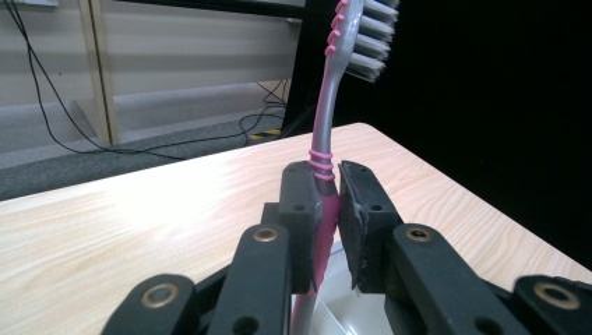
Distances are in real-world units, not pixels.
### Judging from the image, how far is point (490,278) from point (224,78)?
154.1 cm

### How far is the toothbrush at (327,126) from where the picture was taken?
9.2 cm

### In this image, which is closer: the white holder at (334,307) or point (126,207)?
the white holder at (334,307)

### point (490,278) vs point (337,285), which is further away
point (490,278)

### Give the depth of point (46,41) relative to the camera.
105.0 cm

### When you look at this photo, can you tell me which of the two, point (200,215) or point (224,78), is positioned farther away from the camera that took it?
point (224,78)

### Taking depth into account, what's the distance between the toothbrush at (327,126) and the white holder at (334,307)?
21.8 cm

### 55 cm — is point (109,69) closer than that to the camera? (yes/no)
no

